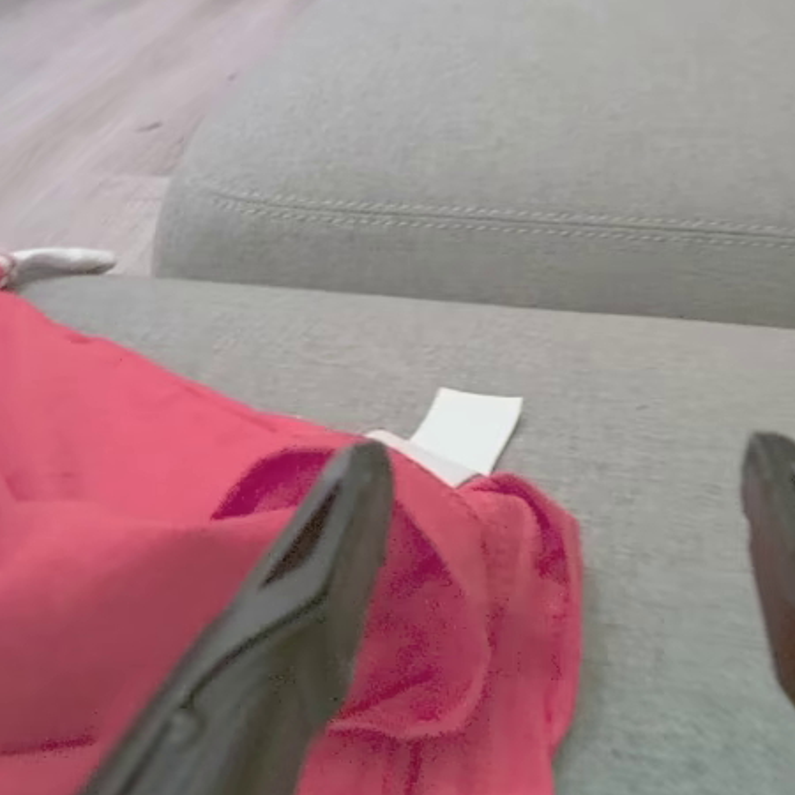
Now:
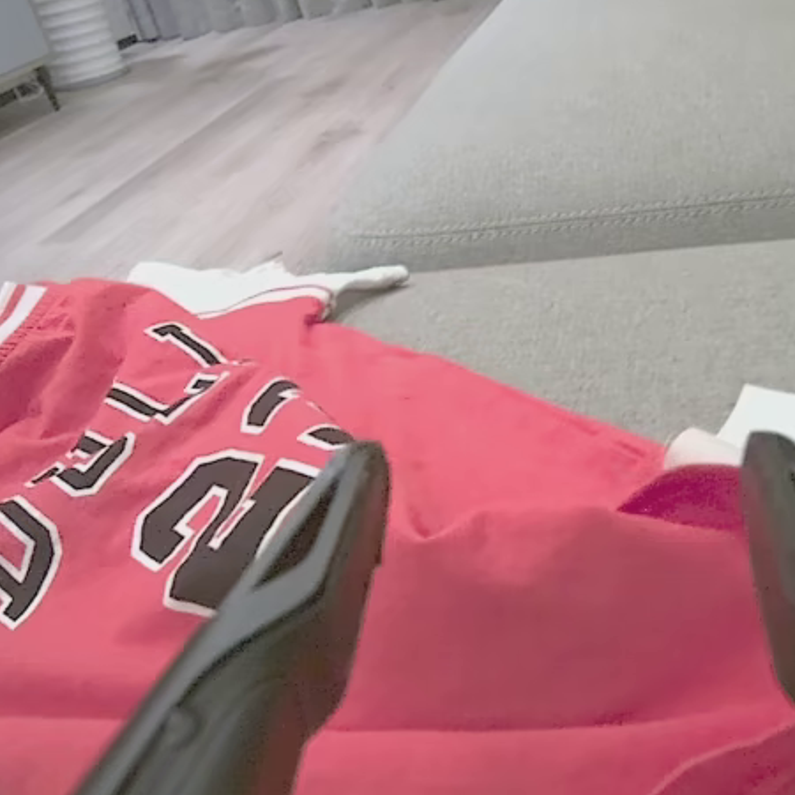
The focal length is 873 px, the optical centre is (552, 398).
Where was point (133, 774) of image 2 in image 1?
on the gripper
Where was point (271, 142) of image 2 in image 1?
out of view
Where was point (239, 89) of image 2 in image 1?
out of view
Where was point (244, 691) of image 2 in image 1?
on the gripper
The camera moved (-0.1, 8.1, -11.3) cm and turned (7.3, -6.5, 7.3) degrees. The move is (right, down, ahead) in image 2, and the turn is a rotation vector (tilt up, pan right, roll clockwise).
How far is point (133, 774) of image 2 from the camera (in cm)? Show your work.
In image 1: it moves with the camera, so can't triangulate
Depth ≈ 6.4 cm
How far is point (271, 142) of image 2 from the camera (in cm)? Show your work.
In image 1: out of view, so can't triangulate
Depth ≈ 203.1 cm
